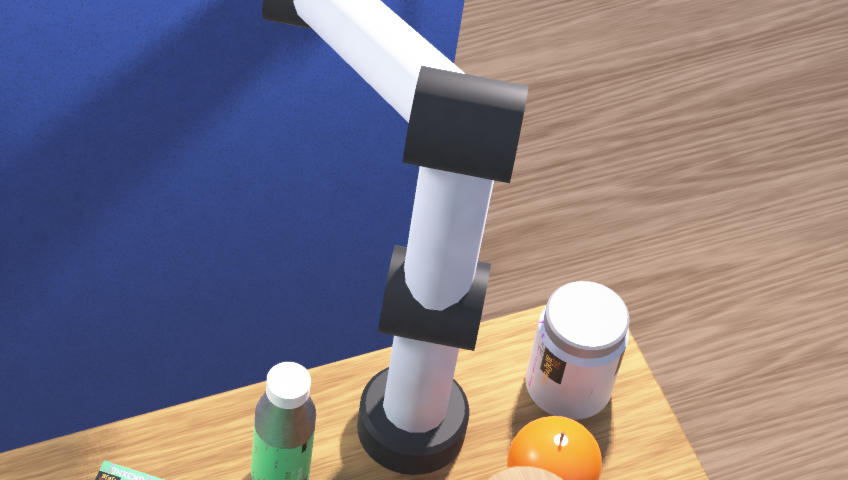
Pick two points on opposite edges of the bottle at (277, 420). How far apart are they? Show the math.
True span ≈ 4.1 cm
Edges: (255, 419), (314, 424)
Span in the image = √((314 − 255)² + (424 − 419)²) = 59 px
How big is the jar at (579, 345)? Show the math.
True span ≈ 10.7 cm
Edges: (562, 416), (595, 283)
Span in the image = √((595 − 562)² + (416 − 283)²) = 137 px
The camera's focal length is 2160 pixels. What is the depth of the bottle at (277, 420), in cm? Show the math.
Distance from the camera = focal length × true span / span in the image = 2160 × 4.1 / 59 = 150.1 cm
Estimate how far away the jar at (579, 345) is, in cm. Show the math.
Distance from the camera = focal length × true span / span in the image = 2160 × 10.7 / 137 = 168.7 cm
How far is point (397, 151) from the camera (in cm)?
203.3
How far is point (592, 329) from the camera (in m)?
1.569
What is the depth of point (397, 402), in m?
1.553
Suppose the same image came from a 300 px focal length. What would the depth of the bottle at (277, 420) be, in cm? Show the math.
Distance from the camera = focal length × true span / span in the image = 300 × 4.1 / 59 = 20.8 cm
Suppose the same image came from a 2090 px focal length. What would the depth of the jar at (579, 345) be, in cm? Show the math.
Distance from the camera = focal length × true span / span in the image = 2090 × 10.7 / 137 = 163.2 cm
